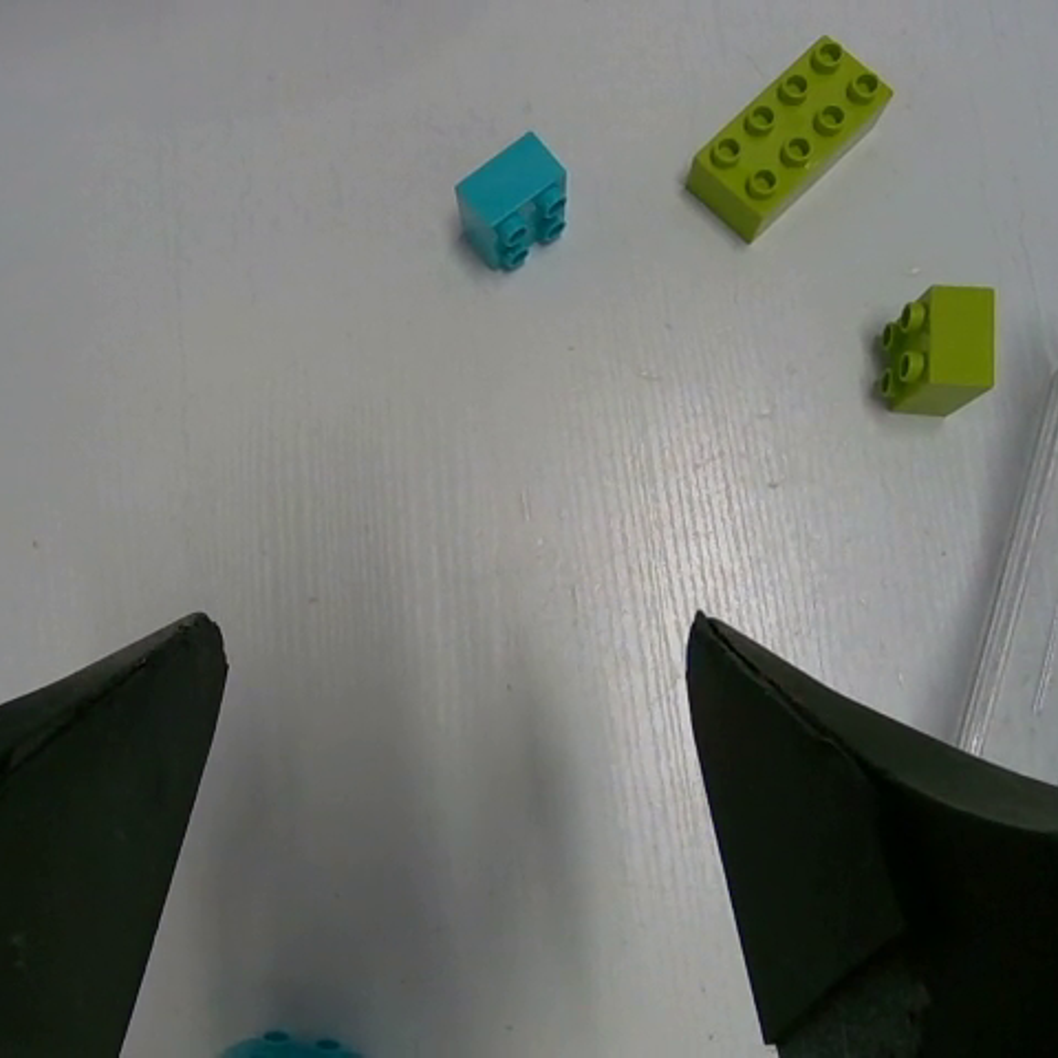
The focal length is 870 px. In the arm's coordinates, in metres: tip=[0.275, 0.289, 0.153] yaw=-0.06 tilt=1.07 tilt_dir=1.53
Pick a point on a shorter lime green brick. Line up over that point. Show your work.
Shorter lime green brick: pixel (937, 347)
Where the gripper would land: (488, 668)
Error right in the picture ≈ 0.137 m
Error up in the picture ≈ 0.095 m
Picture right, in the arm's axes = (cos(yaw), sin(yaw)) = (cos(-0.06), sin(-0.06)) = (0.998, -0.060)
Picture up, in the arm's axes = (-sin(yaw), cos(yaw)) = (0.060, 0.998)
Move = error right × picture right + error up × picture up = 0.137 × (0.998, -0.060) + 0.095 × (0.060, 0.998) = (0.142, 0.087) m
Goal = tip + move = (0.275, 0.289) + (0.142, 0.087) = (0.417, 0.376) m
Distance to move = √(0.142² + 0.087²) = 0.167 m
Lined up before the move (within 0.02 m)? 0.167 ≥ 0.02, so no
